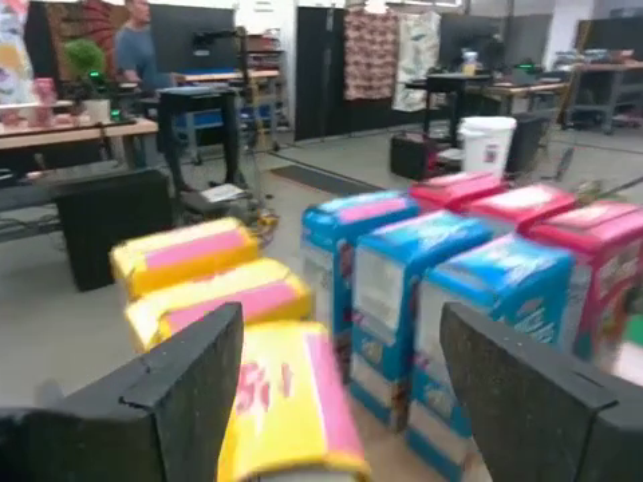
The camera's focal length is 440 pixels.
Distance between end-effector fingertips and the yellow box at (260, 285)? 0.09 m
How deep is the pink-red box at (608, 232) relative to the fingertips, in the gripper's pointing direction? 0.14 m
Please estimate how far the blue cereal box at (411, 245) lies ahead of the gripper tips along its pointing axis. 0.12 m
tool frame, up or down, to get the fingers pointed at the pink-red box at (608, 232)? Down
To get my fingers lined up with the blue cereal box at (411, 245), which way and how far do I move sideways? Right 0.05 m
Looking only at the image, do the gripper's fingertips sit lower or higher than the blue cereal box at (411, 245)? Lower
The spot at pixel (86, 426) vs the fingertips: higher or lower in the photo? Lower
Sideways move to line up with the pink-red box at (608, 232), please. Right 0.16 m
